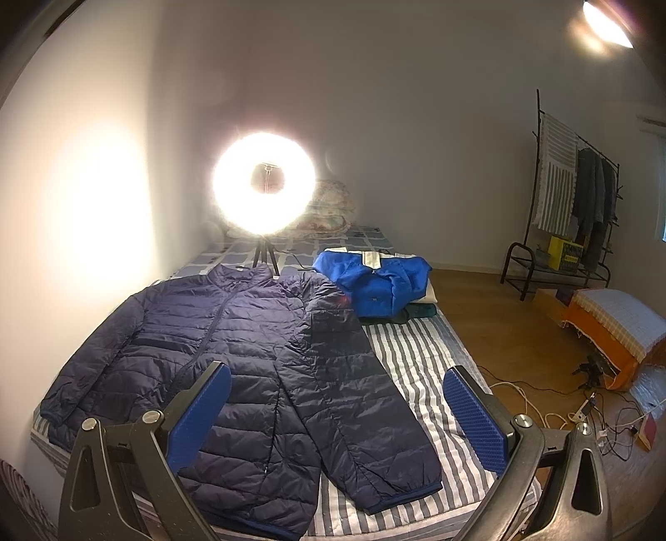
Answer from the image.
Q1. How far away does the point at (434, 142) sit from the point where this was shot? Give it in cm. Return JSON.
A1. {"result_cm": 148.0}

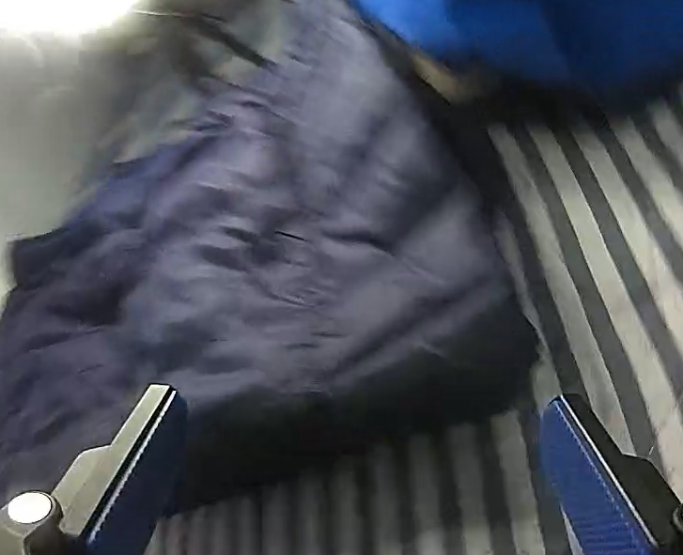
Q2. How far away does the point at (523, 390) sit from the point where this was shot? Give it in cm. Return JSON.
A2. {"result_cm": 24.0}

